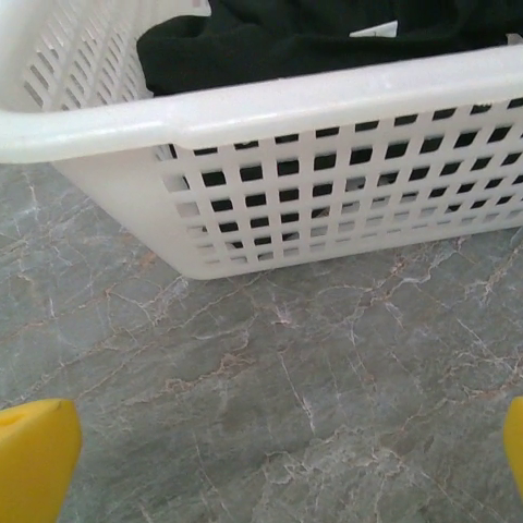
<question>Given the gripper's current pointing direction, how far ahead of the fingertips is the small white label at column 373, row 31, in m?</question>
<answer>0.154 m</answer>
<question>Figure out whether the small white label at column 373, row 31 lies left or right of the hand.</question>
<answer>right</answer>
